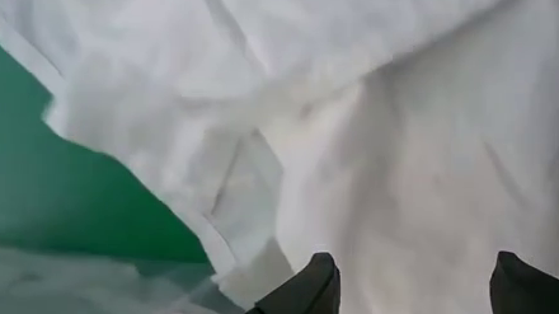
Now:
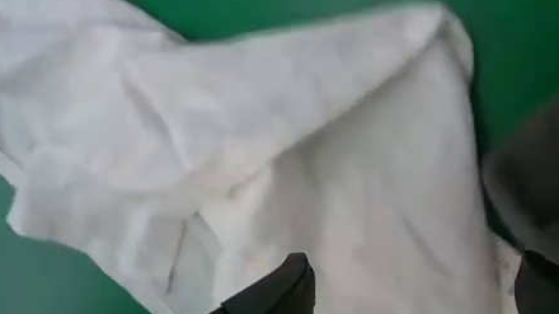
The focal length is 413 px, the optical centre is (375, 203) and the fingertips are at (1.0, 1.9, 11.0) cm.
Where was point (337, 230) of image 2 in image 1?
[415, 157]
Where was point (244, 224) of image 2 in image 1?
[318, 145]
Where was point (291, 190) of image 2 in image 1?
[372, 111]
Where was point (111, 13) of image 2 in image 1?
out of view
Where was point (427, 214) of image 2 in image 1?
[514, 147]
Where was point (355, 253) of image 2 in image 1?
[432, 181]
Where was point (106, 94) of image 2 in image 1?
out of view
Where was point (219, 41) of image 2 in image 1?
out of view
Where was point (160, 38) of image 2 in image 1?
out of view
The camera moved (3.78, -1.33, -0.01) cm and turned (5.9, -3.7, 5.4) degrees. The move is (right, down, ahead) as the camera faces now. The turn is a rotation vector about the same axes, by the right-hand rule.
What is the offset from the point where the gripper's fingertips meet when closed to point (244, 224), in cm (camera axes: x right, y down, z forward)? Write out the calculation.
In image 1: (318, 145)
Lens distortion: small
Corrected for the turn = (318, 145) rotated by (-5.9, 3.7, -5.4) degrees = (342, 192)
Disparity in x = 342 − 244 = 98 px
Pixels from centre = 342 − 375 = -33 px
Depth = (focal length × move right − pixels from centre × move ahead) / disparity = (413 × 3.78 − (-33) × (-0.01)) / 98 = (1561.14 − 0.33) / 98 = 1560.81 / 98 = 15.9 cm
Right of the camera = (x − centre x) × depth / focal length = (244 − 375) × 15.9 / 413 = -5.0 cm
Down from the camera = (y − centre y) × depth / focal length = (224 − 203) × 15.9 / 413 = 0.8 cm
Offset = (right, down, depth) − fingertips = (-5.0, 0.8, 15.9) − (1.0, 1.9, 11.0) = (-6.0, -1.1, 4.9) cm
Between the fingers? no
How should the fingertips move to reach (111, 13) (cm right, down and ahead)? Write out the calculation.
In image 1: out of view, so can't triangulate
Depth ≈ 19.1 cm
Right of the camera ≈ -12.4 cm
Down from the camera ≈ -8.9 cm
Offset = (right, down, depth) − fingertips = (-12.4, -8.9, 19.1) − (1.0, 1.9, 11.0) = (-13.4, -10.8, 8.1) cm
Between the fingers? no
